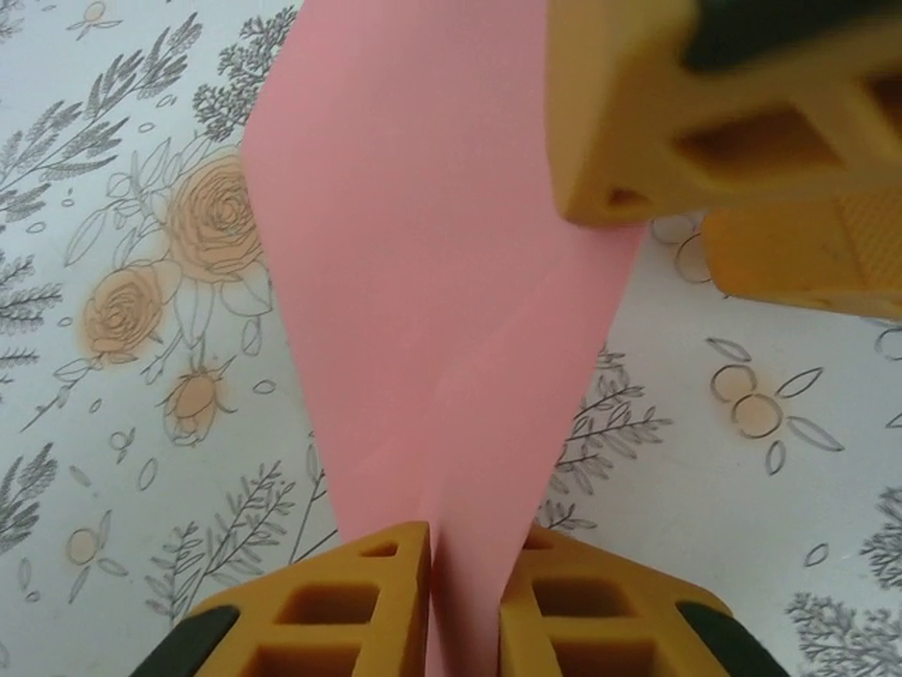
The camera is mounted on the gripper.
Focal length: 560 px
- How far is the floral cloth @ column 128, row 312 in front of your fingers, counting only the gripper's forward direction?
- 7.8 cm
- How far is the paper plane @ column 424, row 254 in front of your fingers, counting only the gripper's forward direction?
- 4.4 cm
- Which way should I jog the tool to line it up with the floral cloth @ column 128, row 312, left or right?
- left
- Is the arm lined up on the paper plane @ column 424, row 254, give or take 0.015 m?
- nope
